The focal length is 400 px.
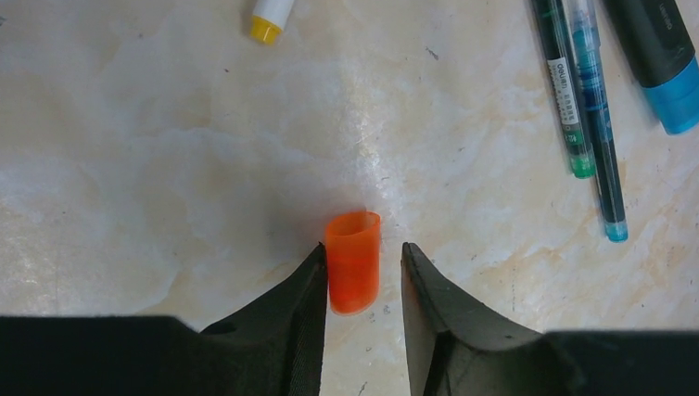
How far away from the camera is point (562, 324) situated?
21.4 cm

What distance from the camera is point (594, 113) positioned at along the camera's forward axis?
17.4 cm

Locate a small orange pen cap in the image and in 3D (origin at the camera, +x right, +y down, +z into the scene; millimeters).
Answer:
(353,274), at (2, 26, 136)

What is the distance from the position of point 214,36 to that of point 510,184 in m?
0.132

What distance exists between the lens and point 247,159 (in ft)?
0.445

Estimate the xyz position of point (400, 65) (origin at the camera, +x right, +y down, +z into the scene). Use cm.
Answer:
(1.9, -4.8, 14.5)

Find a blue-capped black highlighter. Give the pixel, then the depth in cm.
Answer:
(658,44), 16.7 cm

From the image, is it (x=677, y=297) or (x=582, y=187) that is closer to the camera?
(x=582, y=187)

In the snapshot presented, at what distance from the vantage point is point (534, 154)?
0.581ft

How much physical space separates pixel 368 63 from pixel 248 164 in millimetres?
55

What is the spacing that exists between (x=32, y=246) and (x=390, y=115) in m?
0.121

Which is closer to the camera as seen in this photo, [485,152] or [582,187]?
[485,152]

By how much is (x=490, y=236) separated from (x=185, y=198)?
5.06 inches

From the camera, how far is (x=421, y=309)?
0.283 feet

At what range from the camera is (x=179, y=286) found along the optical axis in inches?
5.47

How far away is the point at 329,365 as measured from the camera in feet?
0.288

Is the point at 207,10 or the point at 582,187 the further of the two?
the point at 582,187

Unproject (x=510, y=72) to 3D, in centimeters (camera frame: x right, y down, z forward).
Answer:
(6.6, -5.2, 16.2)

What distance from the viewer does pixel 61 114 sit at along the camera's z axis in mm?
116
